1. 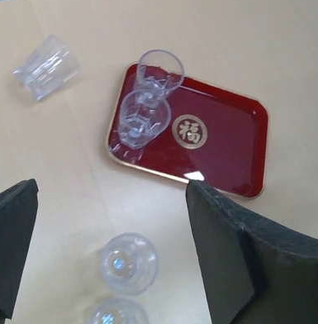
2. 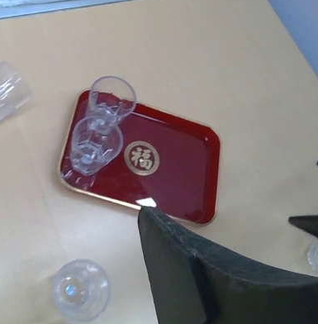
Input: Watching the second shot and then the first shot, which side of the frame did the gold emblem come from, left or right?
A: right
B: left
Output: B
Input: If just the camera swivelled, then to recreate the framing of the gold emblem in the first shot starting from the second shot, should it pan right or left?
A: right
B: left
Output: B
